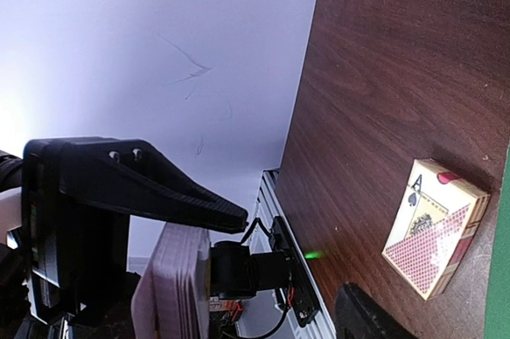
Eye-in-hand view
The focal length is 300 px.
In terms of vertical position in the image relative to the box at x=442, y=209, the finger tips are further down.
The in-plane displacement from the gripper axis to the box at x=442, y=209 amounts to 13.5 cm to the right and 2.4 cm down.
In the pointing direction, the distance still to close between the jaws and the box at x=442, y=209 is 7.7 cm.
